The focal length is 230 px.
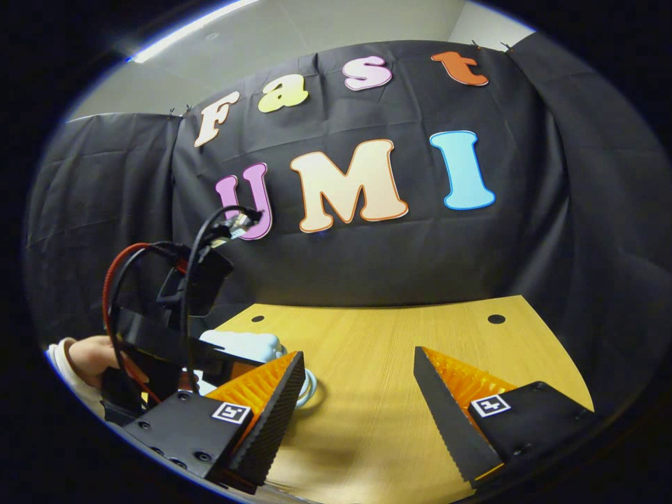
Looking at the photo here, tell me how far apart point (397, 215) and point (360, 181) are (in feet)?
0.59

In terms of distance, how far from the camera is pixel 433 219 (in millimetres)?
659

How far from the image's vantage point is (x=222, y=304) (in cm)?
107.5

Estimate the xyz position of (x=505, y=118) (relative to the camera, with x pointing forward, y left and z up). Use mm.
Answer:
(503, -589, 562)

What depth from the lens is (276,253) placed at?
87.6 centimetres

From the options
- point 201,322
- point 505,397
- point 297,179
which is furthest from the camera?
point 201,322

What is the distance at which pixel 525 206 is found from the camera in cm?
55.2

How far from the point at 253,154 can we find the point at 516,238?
1074 mm

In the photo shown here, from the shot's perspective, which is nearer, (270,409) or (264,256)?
(270,409)

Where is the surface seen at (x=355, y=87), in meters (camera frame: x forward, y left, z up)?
(0.652, -0.056, 0.720)

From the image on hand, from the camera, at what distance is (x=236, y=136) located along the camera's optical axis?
2.809 ft

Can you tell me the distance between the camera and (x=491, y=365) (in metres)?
0.36

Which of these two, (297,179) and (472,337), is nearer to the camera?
(472,337)

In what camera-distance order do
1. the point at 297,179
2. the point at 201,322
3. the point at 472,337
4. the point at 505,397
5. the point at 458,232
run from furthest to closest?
the point at 201,322
the point at 297,179
the point at 458,232
the point at 472,337
the point at 505,397

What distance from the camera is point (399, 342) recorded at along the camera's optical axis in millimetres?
558

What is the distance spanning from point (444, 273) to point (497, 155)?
0.51m

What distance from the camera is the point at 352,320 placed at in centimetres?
74.1

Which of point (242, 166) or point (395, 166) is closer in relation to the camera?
point (395, 166)

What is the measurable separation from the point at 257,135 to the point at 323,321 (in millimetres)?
899

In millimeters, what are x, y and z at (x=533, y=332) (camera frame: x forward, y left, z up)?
(396, -523, -246)

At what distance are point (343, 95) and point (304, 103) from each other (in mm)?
165

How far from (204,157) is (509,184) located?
4.466ft

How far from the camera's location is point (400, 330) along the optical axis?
0.62 meters
